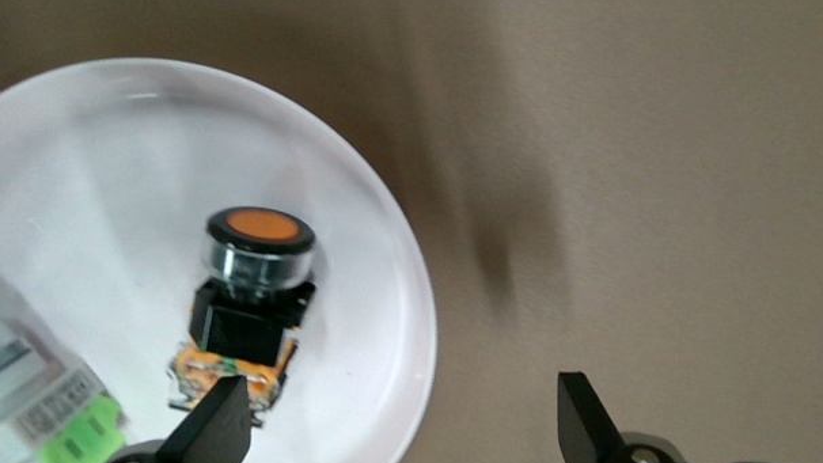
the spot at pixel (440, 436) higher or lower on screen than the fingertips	lower
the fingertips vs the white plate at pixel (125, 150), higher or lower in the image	lower
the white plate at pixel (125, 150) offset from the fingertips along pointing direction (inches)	1.1
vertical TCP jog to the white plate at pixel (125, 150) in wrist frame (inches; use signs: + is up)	+2.8
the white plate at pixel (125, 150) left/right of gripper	left
